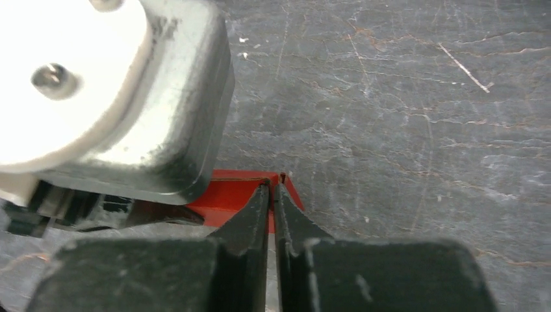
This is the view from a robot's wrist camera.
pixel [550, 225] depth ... 19.3 centimetres
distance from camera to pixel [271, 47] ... 31.8 centimetres
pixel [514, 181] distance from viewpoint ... 20.9 centimetres
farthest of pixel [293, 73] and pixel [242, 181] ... pixel [293, 73]
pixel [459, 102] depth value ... 24.4 centimetres
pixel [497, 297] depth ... 18.2 centimetres
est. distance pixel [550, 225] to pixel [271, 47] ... 28.8 centimetres
